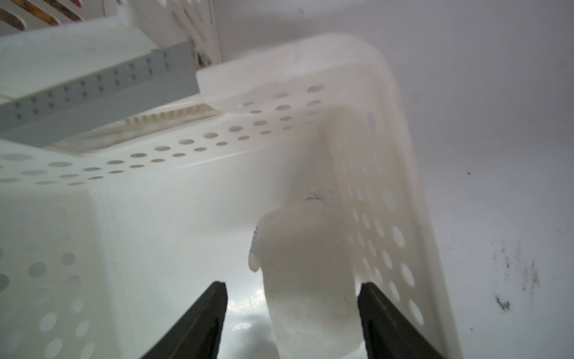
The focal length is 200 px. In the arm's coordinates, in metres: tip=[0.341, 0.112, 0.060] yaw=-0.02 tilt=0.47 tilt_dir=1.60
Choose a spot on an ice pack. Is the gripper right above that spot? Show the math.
Ice pack: pixel (307, 280)
Going straight down, the gripper lands at: (290, 286)
Offset right in the picture ~ 0.008 m
Offset up in the picture ~ 0.003 m
Picture right, in the arm's axes = (cos(yaw), sin(yaw)) = (cos(-0.02), sin(-0.02)) = (1.000, -0.020)
Picture up, in the arm's axes = (-sin(yaw), cos(yaw)) = (0.020, 1.000)
Move = offset right * picture right + offset up * picture up = 0.008 * (1.000, -0.020) + 0.003 * (0.020, 1.000) = (0.008, 0.003) m
Goal = tip + move = (0.341, 0.112) + (0.008, 0.003) = (0.349, 0.115) m
Distance to move = sqrt(0.008**2 + 0.003**2) = 0.009 m
Lined up (within 0.02 m)? 0.009 < 0.02, so yes
